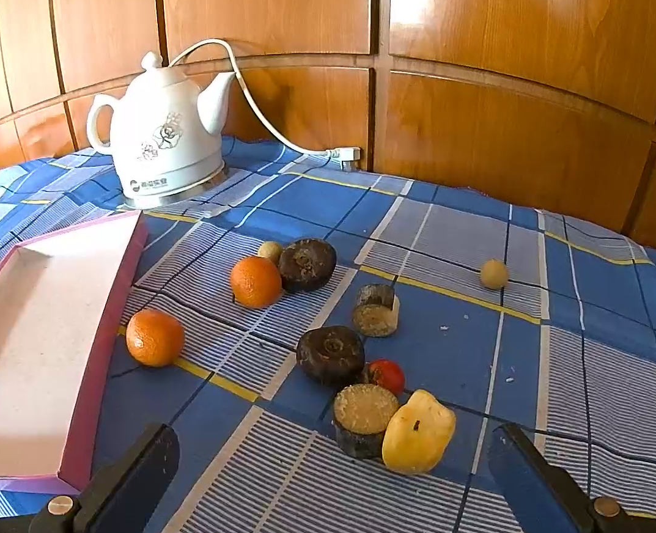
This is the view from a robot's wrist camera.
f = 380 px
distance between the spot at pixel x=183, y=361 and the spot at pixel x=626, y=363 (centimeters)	34.6
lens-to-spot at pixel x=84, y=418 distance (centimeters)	17.3
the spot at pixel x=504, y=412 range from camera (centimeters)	20.6
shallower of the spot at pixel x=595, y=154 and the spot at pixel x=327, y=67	spot at pixel x=595, y=154
